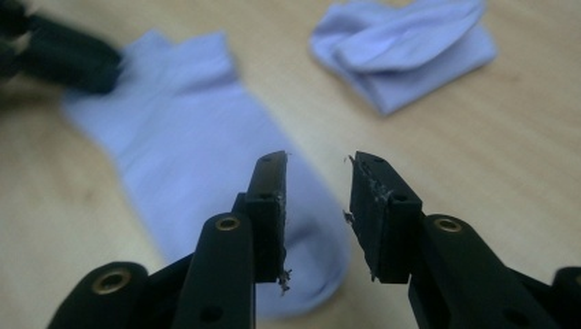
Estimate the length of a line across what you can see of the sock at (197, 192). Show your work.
Actual span ≈ 8.2 cm
Edges: (147, 227), (283, 133)
Span in pixels = √((283 - 147)² + (227 - 133)²) = 165 px
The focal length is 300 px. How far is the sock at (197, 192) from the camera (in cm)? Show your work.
Distance from the camera = focal length × actual span / span in pixels = 300 × 8.2 / 165 = 14.9 cm
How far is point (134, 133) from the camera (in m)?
0.16
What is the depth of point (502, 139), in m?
0.16
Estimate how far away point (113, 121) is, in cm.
16.3
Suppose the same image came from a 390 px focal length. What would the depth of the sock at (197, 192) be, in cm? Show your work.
Distance from the camera = focal length × actual span / span in pixels = 390 × 8.2 / 165 = 19.4 cm
